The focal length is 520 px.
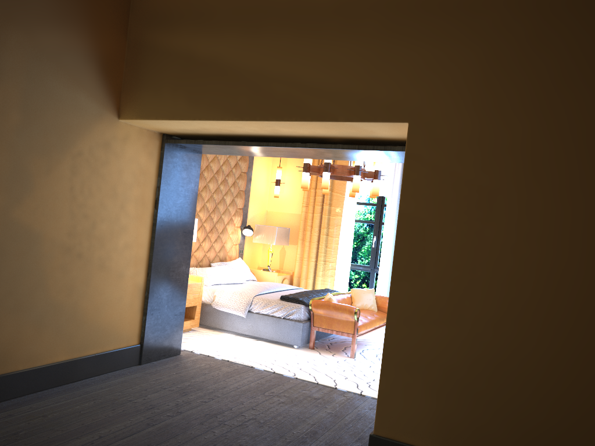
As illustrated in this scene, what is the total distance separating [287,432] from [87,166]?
257 cm

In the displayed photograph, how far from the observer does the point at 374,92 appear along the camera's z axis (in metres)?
3.38

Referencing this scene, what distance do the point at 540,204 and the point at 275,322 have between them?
3.93 meters

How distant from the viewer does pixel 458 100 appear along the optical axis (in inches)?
124

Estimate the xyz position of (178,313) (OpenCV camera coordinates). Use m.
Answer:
(-1.23, 0.82, 5.29)

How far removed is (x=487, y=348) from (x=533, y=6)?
6.59 feet

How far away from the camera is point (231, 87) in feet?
12.7

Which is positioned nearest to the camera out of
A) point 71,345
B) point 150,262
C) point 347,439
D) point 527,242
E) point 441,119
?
point 527,242

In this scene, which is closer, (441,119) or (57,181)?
(441,119)

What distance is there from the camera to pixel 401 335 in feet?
10.7

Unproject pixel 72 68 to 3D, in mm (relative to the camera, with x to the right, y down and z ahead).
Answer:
(-1703, -1252, 3906)

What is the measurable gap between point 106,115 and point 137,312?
1.80m

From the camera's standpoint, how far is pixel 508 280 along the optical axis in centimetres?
299

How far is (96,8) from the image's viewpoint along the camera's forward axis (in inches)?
159

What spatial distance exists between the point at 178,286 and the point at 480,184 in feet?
10.7

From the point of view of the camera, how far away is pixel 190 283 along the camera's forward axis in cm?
635

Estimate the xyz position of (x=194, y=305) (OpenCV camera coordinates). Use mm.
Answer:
(-1283, 893, 6446)

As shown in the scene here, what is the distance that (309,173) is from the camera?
21.1ft

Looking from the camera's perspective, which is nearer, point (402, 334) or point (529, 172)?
point (529, 172)

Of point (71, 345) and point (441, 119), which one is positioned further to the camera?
point (71, 345)

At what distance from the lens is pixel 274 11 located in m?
3.74

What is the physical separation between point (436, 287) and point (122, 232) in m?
2.78

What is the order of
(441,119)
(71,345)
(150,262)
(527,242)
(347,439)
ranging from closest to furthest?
(527,242), (441,119), (347,439), (71,345), (150,262)
